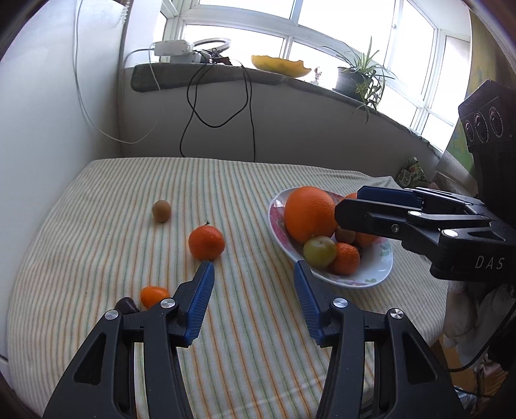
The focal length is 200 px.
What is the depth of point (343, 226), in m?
0.108
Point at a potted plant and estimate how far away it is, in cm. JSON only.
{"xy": [358, 77], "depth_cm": 45.1}
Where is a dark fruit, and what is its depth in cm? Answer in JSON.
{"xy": [125, 305], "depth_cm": 12.0}
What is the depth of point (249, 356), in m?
0.129
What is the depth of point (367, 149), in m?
0.651
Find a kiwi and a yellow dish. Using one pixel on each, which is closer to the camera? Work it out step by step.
Kiwi: at (161, 211), depth ≈ 21.9 cm
Yellow dish: at (280, 66), depth ≈ 44.8 cm
Compare the depths: 21.9 < 44.8
Answer: kiwi
